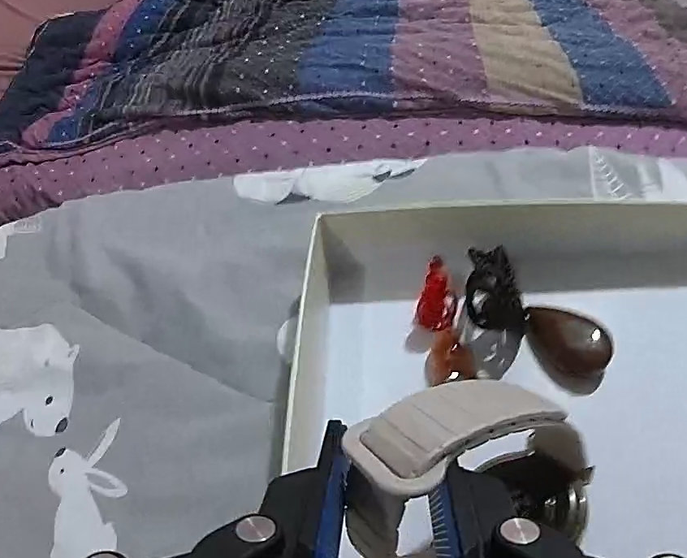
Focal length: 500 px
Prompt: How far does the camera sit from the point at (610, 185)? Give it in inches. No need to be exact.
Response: ~9 in.

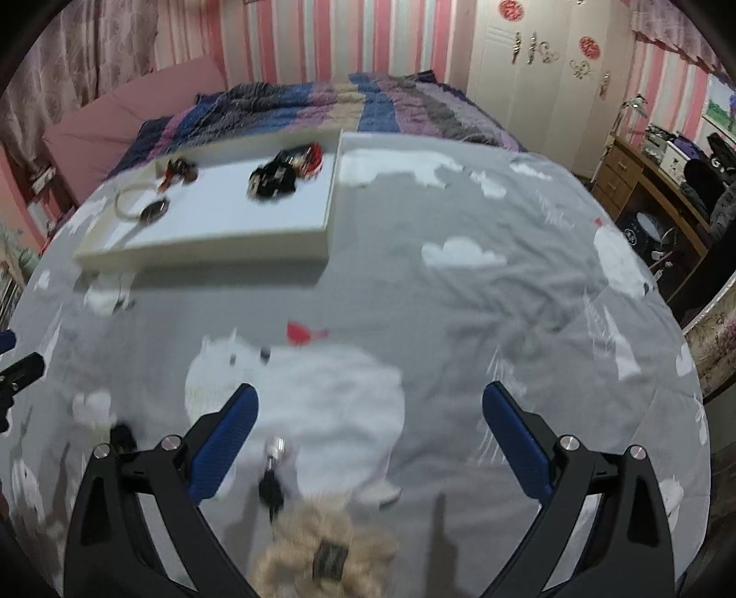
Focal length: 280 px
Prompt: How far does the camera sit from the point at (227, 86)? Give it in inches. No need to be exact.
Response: ~78 in.

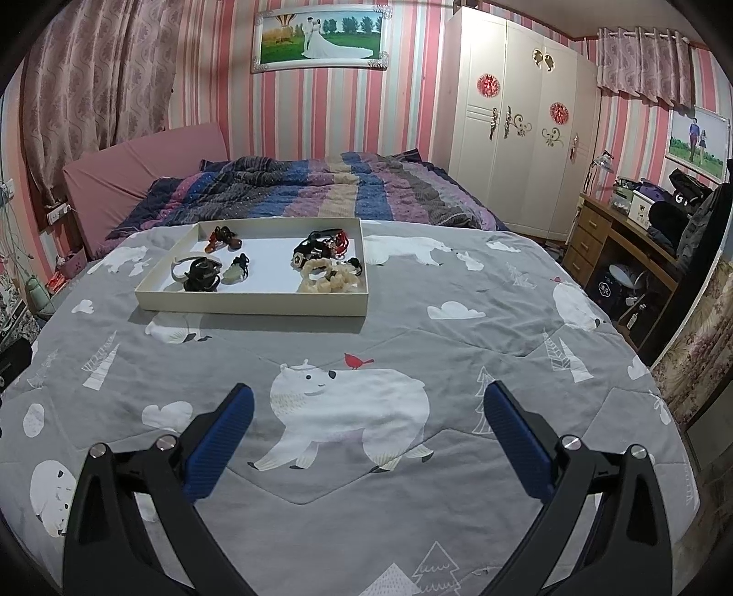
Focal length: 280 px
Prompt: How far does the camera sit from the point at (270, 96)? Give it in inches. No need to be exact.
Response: ~85 in.

